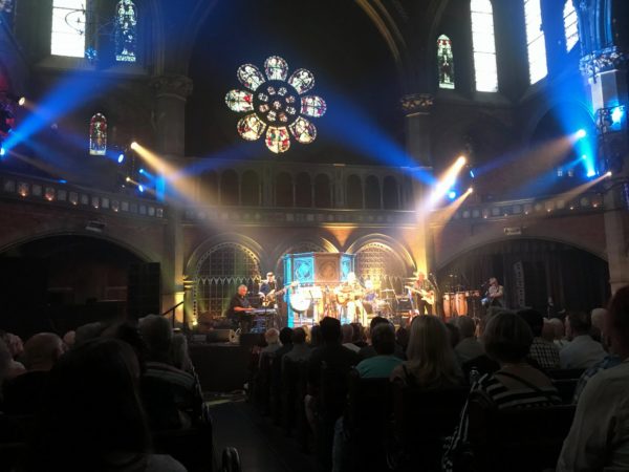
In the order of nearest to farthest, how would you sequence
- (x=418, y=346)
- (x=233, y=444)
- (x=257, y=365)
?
1. (x=418, y=346)
2. (x=233, y=444)
3. (x=257, y=365)

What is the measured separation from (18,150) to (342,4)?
1459cm

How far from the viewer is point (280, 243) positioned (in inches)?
792

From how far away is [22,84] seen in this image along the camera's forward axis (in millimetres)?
18266

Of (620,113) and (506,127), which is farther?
(506,127)

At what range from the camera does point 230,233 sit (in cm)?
1962

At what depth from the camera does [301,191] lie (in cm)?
2230

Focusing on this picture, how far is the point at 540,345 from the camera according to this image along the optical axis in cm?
558

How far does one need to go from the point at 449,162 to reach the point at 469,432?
21.0 metres

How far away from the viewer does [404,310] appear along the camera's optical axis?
63.4ft

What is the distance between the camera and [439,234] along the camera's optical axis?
69.9ft

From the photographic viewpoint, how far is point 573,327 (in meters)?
5.68

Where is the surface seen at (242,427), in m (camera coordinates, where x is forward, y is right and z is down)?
(8.23, -1.07, 2.84)

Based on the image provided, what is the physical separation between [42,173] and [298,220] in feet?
28.1

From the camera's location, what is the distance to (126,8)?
2119 centimetres

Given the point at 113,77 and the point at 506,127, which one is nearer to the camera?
the point at 113,77

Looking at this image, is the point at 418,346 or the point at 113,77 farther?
the point at 113,77

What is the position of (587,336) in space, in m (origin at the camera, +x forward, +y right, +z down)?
(5.63, 2.77, 1.02)

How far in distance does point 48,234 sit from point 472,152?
1648 cm

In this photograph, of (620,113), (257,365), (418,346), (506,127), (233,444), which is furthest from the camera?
(506,127)

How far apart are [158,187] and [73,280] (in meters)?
4.33

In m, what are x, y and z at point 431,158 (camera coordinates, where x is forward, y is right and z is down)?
(22.39, 4.72, -3.11)

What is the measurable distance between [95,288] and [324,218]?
851 centimetres
